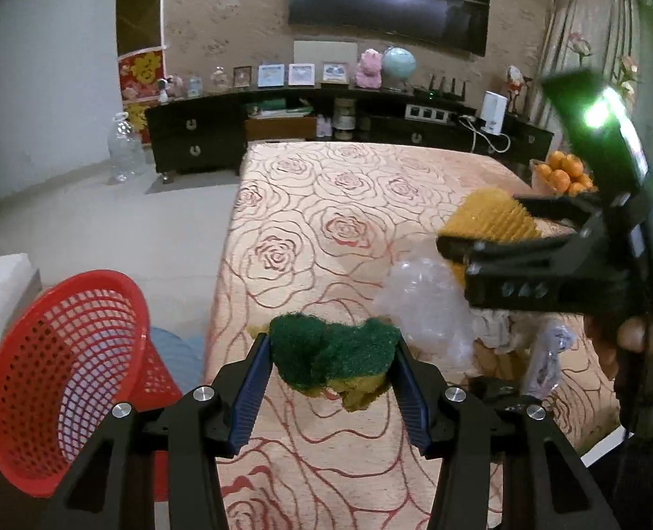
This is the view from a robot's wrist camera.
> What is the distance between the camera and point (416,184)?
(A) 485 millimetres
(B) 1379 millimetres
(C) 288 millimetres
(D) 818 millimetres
A
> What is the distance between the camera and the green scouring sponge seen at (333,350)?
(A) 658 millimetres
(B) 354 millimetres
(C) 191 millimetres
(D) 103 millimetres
D
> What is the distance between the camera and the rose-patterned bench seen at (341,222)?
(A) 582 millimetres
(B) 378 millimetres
B
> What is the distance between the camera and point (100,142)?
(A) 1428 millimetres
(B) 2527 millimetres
A
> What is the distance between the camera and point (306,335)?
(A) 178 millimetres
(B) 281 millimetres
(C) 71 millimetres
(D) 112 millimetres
D
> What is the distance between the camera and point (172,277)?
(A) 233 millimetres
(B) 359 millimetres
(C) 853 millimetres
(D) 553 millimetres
C
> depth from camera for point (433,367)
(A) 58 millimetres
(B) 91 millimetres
B
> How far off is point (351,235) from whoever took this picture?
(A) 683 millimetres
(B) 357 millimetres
B
